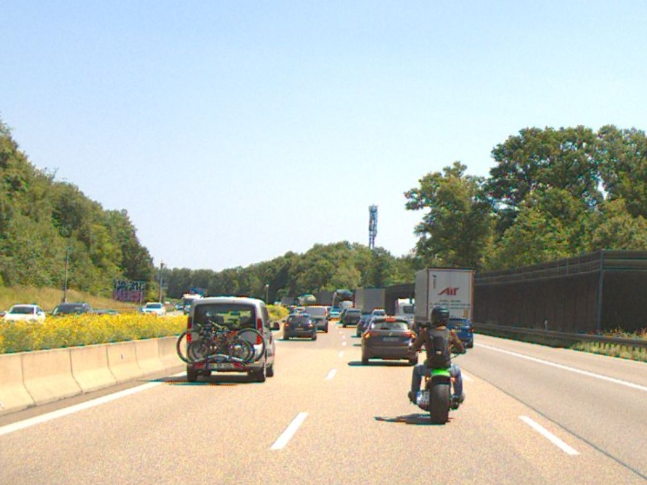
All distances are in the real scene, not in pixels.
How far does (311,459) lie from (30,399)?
8.49 metres

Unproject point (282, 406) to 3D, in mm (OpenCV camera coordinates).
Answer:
(-692, 2665, 23917)

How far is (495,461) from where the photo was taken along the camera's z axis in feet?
49.9

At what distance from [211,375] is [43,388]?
638 cm

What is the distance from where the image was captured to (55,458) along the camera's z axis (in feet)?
49.9

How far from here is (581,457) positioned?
1564 cm

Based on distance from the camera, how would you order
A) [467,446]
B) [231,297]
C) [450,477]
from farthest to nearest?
1. [231,297]
2. [467,446]
3. [450,477]

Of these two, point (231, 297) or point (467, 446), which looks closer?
point (467, 446)

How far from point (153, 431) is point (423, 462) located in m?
5.05

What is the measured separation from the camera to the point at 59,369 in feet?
82.2

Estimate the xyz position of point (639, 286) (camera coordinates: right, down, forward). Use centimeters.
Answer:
(1597, 209, 6993)

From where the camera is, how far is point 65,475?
536 inches

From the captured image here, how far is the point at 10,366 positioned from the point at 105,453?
6370 mm

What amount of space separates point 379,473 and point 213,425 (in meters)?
6.15

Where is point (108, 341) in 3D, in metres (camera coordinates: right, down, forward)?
(-4.53, 2.00, 30.06)

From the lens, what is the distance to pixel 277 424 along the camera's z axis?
1987cm

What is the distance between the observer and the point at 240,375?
101 ft

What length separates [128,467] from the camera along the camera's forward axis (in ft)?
47.3

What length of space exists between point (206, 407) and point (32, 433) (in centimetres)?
575

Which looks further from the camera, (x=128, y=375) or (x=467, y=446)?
(x=128, y=375)

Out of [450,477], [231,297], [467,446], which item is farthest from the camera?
[231,297]

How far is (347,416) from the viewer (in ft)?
71.2
